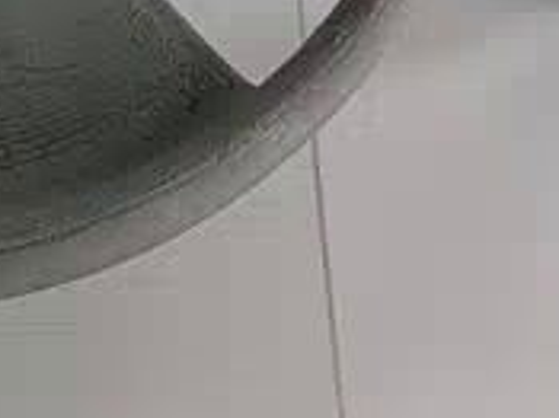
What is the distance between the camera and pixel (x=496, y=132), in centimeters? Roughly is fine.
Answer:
41 cm
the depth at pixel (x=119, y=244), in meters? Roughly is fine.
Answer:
0.14 m
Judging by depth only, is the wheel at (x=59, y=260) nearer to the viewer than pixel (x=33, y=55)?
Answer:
yes
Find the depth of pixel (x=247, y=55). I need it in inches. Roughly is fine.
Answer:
16 in
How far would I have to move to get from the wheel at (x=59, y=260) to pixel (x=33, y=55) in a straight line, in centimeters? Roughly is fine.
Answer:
5 cm
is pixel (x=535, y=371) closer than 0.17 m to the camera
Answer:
no
